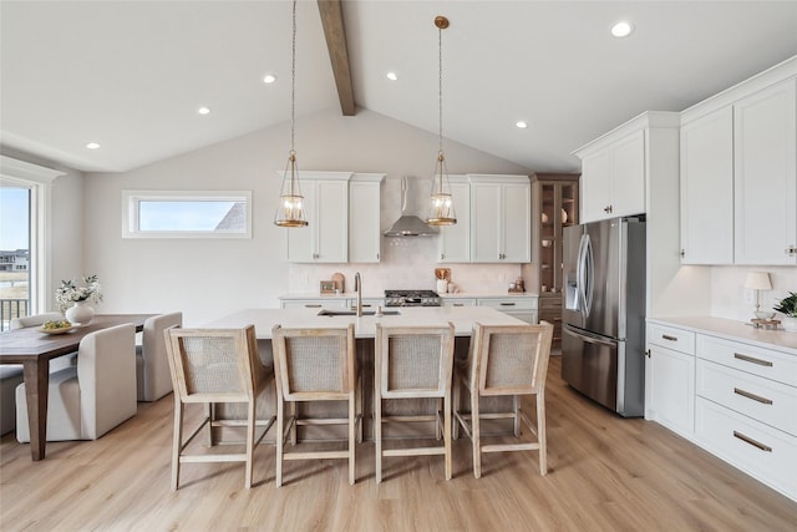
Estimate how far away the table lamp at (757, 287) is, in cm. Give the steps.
Edges: (757, 270), (762, 318)
Actual span ~ 34.2 cm
Span in the image = sqrt((762 - 757)**2 + (318 - 270)**2) = 48 px
Focal length ~ 390 px
Distance from the camera = focal length * actual span / span in the image = 390 * 34.2 / 48 = 277.9 cm
